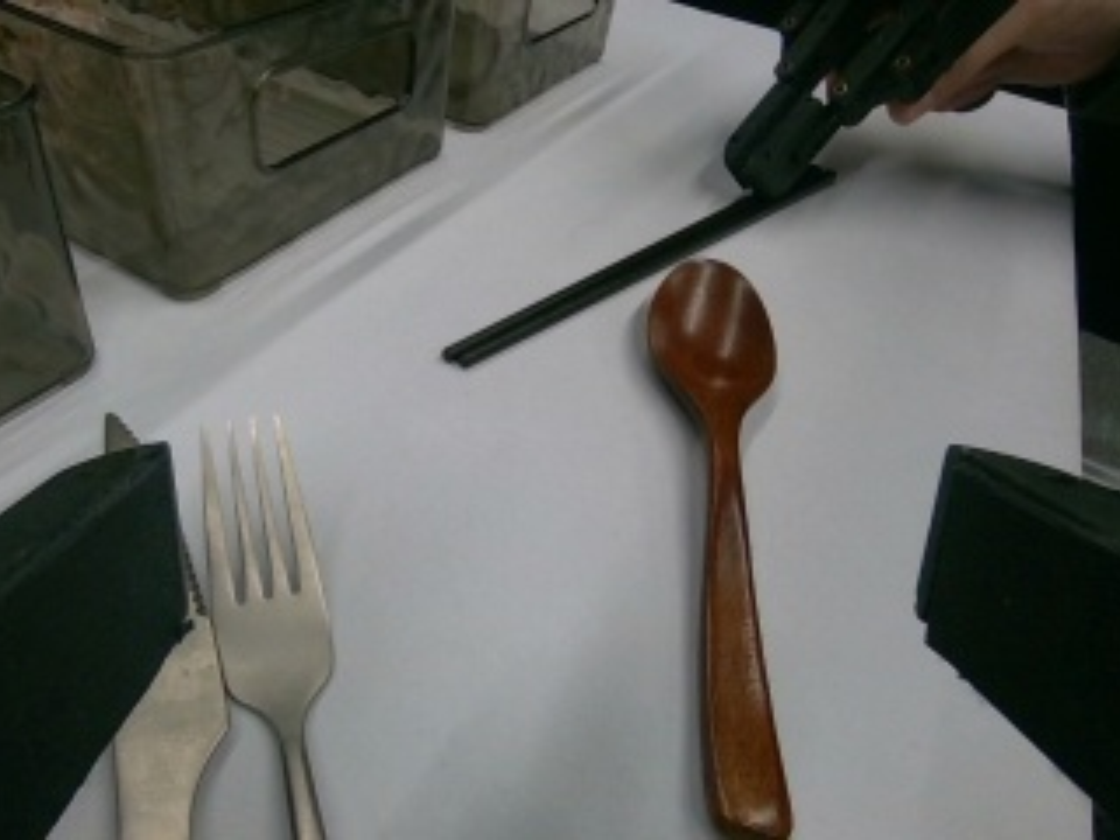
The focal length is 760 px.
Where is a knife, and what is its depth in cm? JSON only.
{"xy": [169, 733], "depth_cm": 14.6}
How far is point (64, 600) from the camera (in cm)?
6.4
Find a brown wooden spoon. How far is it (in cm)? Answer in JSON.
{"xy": [712, 344], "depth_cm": 23.2}
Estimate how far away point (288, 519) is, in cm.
18.9
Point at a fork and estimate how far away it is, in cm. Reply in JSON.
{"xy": [274, 638], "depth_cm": 16.4}
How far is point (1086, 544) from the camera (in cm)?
6.4
